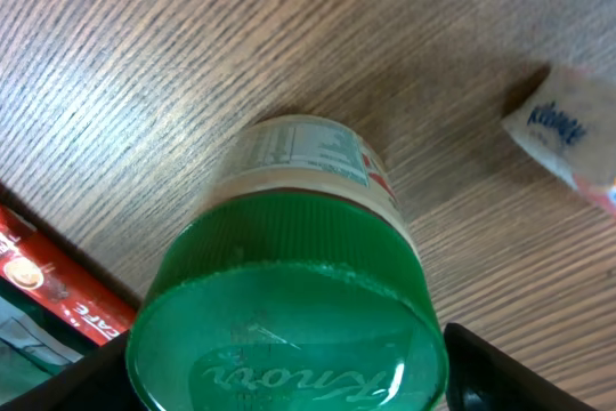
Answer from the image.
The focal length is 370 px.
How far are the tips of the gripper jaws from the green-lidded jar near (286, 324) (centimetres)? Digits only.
3.3
